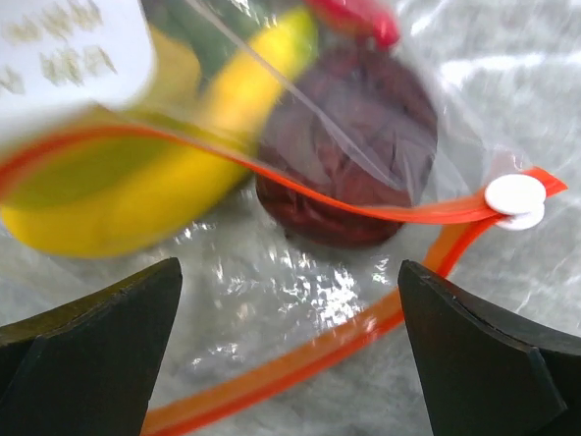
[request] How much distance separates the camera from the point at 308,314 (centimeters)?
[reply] 17 centimeters
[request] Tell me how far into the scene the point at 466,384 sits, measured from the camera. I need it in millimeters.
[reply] 87 millimeters
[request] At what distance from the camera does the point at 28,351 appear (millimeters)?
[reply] 71 millimeters
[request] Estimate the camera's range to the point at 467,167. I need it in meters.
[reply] 0.17 meters
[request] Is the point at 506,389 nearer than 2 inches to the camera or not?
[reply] no
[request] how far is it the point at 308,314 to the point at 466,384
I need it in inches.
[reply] 4 inches
